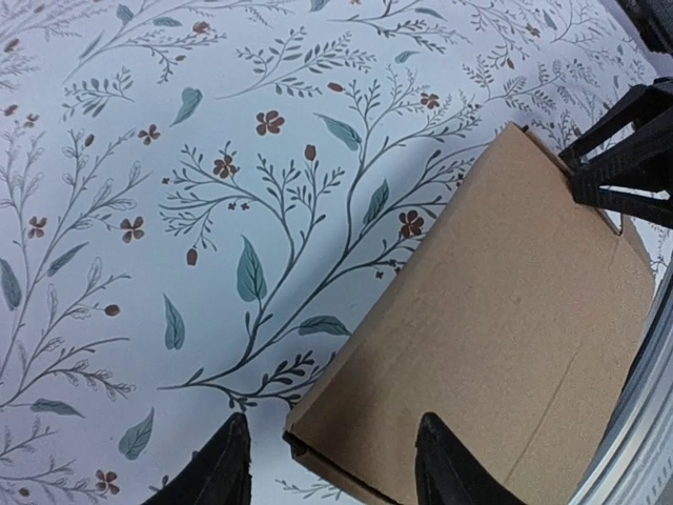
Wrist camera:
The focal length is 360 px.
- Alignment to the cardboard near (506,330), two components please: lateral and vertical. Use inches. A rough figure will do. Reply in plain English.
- In the plane perpendicular to the gripper's axis, the tool must move to align with the cardboard near (506,330) by 3 in right and 0 in up.
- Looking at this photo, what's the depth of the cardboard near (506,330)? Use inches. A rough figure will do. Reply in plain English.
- Judging by eye, the cardboard near (506,330) is 5 in from the camera.
